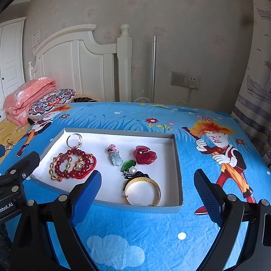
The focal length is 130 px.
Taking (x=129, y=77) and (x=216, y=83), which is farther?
(x=129, y=77)

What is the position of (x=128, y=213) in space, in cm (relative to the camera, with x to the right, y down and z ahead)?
(-1.3, 11.9, 17.0)

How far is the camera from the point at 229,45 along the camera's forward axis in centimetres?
44.0

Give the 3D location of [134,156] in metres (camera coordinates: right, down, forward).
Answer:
(-0.004, 0.042, 0.267)

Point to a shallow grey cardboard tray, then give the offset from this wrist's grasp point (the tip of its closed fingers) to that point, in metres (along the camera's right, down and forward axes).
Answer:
[177,158], offset (0.063, 0.003, 0.095)

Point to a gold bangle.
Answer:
(142, 191)

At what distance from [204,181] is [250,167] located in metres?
0.264

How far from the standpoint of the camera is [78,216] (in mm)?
66

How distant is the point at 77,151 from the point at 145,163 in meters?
0.148

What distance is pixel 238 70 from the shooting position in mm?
494

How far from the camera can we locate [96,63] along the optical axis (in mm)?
783

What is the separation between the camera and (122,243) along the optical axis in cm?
13.1

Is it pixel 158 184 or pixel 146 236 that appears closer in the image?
pixel 146 236

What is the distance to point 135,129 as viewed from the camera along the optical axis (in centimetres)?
35.4

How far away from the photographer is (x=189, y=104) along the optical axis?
2.447 feet

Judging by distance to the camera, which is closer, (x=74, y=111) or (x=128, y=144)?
(x=128, y=144)

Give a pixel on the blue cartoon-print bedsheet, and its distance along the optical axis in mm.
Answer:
(138, 231), 147 mm

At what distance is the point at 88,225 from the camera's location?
0.497 feet

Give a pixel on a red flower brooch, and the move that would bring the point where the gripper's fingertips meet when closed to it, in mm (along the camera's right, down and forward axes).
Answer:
[145, 155], offset (4, -2, 112)

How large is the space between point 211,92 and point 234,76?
18.5 centimetres

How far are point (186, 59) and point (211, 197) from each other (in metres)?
0.759
